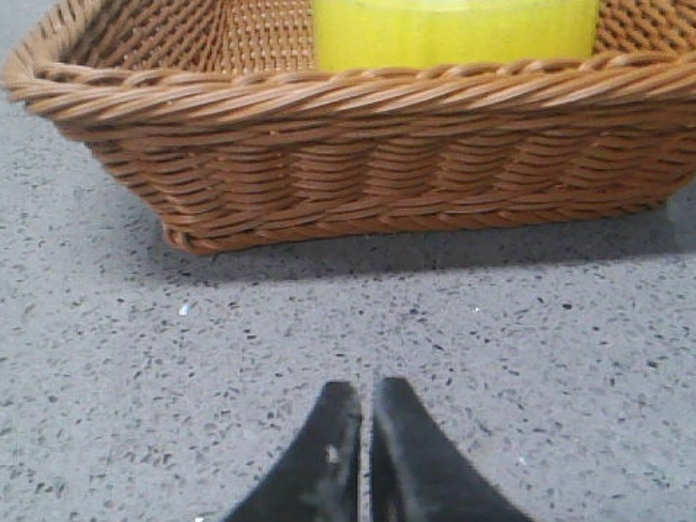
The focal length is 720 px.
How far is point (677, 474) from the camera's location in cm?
16.2

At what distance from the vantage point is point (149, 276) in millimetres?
232

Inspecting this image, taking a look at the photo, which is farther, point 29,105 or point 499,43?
point 499,43

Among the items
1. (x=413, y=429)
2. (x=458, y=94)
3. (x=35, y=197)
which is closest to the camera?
(x=413, y=429)

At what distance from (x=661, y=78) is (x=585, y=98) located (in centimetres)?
2.0

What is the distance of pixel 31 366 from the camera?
0.201m

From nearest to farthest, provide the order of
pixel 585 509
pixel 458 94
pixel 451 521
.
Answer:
1. pixel 451 521
2. pixel 585 509
3. pixel 458 94

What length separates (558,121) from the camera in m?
0.193

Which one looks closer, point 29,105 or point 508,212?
point 29,105

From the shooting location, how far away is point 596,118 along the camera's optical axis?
0.635 feet

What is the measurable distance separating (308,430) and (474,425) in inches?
3.69

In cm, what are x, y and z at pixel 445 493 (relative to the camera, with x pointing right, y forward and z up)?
(1.1, 7.8, -2.5)

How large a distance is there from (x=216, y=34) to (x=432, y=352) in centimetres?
25.4

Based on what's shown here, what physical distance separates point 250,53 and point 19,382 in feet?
0.750

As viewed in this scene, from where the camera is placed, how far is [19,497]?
165 mm

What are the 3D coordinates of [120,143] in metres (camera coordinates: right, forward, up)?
(-0.061, 0.194, 0.031)

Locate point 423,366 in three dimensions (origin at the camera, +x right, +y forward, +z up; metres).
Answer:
(0.021, 0.194, -0.029)

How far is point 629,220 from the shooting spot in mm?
247

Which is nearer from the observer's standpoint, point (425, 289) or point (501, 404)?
point (501, 404)

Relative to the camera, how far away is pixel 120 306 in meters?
0.221

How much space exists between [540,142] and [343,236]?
0.243 feet

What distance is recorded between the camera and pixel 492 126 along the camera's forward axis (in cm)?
19.3

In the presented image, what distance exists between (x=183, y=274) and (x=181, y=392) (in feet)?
0.174
